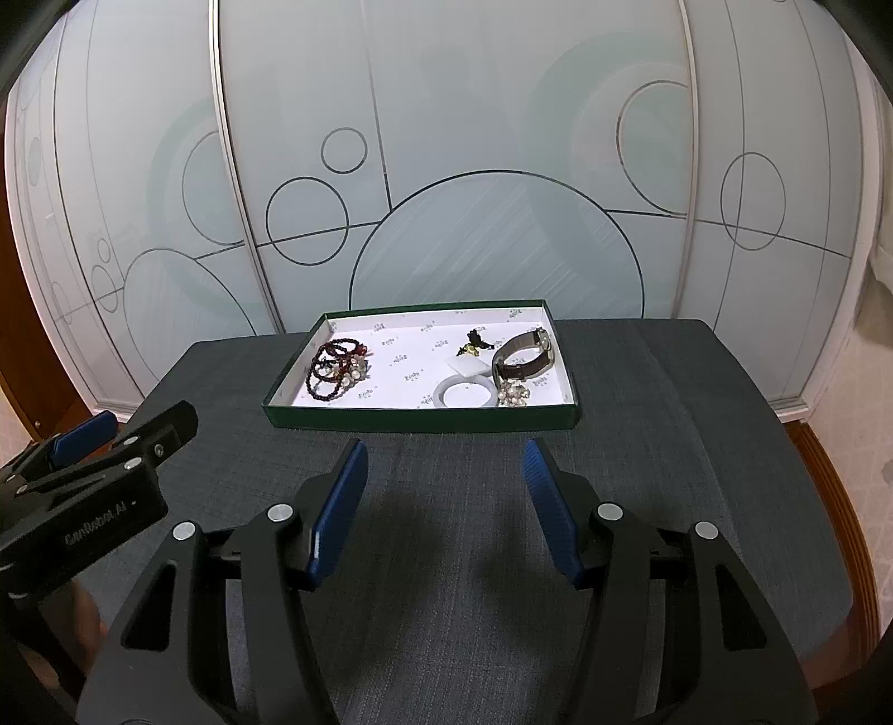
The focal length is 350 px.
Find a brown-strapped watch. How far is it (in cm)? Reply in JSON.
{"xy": [537, 338], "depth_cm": 42.0}
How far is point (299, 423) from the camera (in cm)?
35.3
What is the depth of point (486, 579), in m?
0.221
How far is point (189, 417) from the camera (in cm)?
12.8
